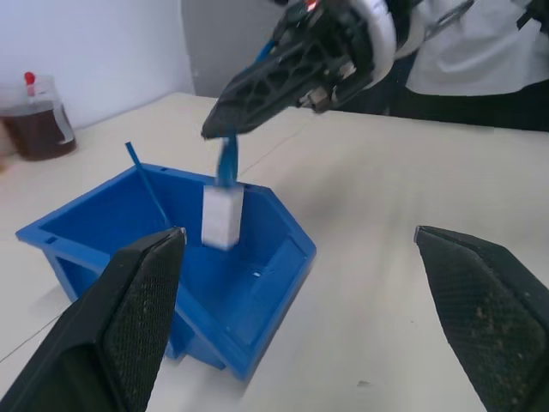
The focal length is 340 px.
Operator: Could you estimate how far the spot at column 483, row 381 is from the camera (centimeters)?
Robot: 7.0 cm
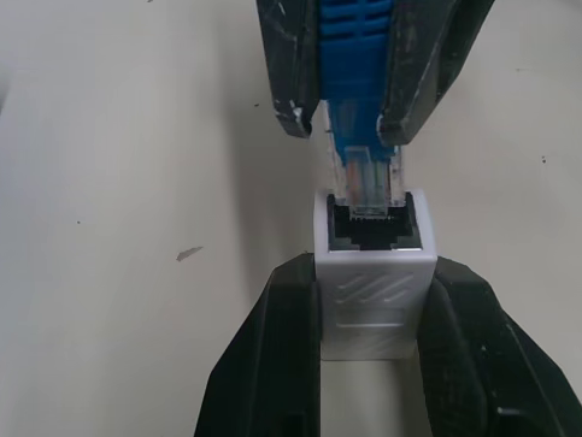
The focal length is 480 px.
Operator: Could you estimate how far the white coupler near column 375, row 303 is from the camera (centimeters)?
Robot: 8.7 cm
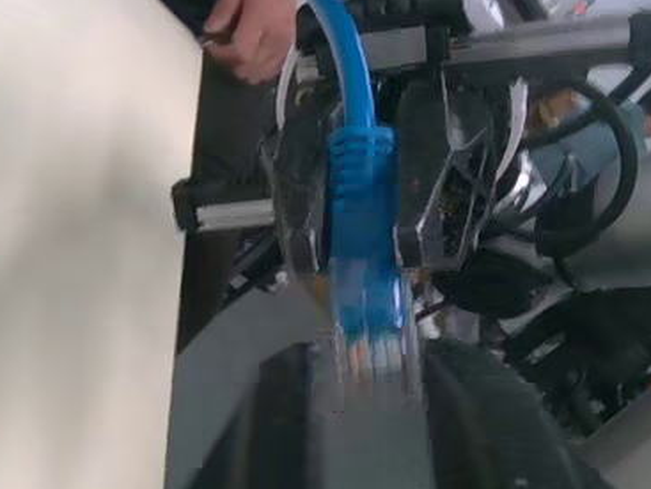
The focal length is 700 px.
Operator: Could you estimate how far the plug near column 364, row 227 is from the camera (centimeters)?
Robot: 10.9 cm
